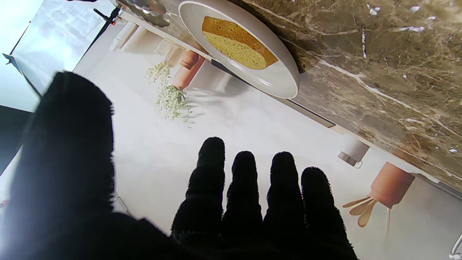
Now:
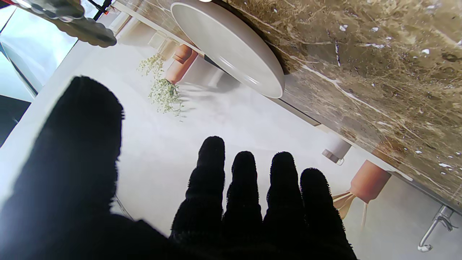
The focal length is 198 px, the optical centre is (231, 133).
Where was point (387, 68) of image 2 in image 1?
[426, 55]
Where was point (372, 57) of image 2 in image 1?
[408, 44]
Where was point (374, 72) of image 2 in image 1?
[407, 61]
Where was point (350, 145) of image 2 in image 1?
[368, 146]
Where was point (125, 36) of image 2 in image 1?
[132, 45]
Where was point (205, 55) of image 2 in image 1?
[212, 60]
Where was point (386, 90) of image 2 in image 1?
[421, 82]
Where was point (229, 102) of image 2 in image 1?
[238, 106]
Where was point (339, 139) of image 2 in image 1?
[356, 140]
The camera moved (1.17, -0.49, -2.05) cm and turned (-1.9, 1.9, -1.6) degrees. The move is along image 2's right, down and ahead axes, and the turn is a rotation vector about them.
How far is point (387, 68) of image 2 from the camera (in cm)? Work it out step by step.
Same point in image 1: (426, 55)
Lens distortion: small
With the camera's turn undone = (426, 55) rotated by (1.9, -1.9, 1.6) degrees = (418, 55)
Parallax in x = 418 − 387 = 31 px
Pixels from centre = 418 − 231 = 187 px
Depth = (focal length × move right − pixels from centre × move ahead) ÷ parallax = (198 × 1.17 − 187 × (-2.05)) ÷ 31 = (231.66 − (-383.35)) ÷ 31 = 615.01 ÷ 31 = 19.8 cm
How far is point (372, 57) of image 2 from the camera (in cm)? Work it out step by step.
Same point in image 1: (408, 44)
Lens distortion: small
With the camera's turn undone = (408, 44) rotated by (1.9, -1.9, 1.6) degrees = (401, 44)
Parallax in x = 401 − 372 = 29 px
Pixels from centre = 401 − 231 = 170 px
Depth = (focal length × move right − pixels from centre × move ahead) ÷ parallax = (198 × 1.17 − 170 × (-2.05)) ÷ 29 = (231.66 − (-348.5)) ÷ 29 = 580.16 ÷ 29 = 20.0 cm
